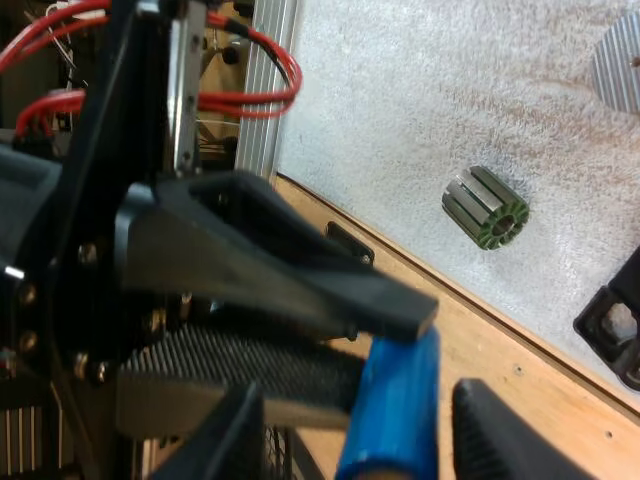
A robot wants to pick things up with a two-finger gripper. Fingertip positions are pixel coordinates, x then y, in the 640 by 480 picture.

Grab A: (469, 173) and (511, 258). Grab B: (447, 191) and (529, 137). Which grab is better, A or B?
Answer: A

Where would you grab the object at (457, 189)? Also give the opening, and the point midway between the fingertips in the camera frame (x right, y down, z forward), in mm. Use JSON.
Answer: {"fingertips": [[469, 256], [521, 143]], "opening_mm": 85, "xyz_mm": [110, -31, 403]}

